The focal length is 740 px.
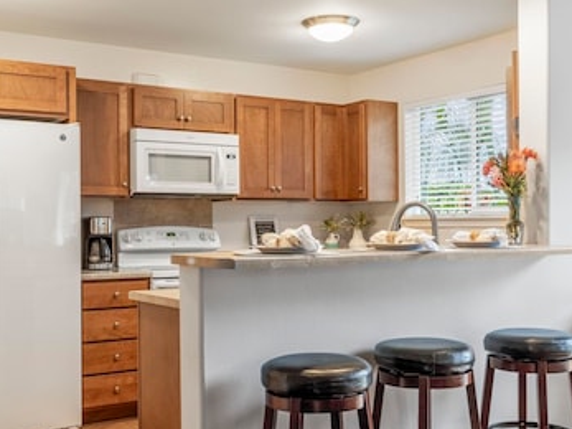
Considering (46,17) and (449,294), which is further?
(46,17)

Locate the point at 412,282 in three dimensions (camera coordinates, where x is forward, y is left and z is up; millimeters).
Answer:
(3094, -534, -289)

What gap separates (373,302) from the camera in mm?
2983

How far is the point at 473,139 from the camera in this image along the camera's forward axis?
5260 millimetres

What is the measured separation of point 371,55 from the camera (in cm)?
560

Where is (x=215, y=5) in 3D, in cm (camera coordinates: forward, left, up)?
(426, 41, 120)

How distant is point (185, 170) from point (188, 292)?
103 inches

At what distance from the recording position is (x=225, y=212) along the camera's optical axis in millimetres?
5706

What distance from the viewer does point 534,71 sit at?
11.8ft

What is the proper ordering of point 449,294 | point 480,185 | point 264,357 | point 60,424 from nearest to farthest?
point 264,357 < point 449,294 < point 60,424 < point 480,185

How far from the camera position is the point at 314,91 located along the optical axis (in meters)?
6.21

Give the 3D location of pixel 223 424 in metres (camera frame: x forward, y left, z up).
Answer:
(2.57, 0.22, -0.74)

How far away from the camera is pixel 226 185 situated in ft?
17.2

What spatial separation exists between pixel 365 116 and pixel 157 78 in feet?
5.27

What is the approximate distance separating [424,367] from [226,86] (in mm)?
3615

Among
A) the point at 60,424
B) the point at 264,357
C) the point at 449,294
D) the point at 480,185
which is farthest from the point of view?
the point at 480,185

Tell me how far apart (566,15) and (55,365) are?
3.31 metres

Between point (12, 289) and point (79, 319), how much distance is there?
0.43 meters

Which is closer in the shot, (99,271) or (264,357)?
(264,357)

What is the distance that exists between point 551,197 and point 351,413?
1476 mm

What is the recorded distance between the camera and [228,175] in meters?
5.26

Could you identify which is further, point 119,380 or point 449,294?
point 119,380

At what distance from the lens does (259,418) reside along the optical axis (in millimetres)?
2663
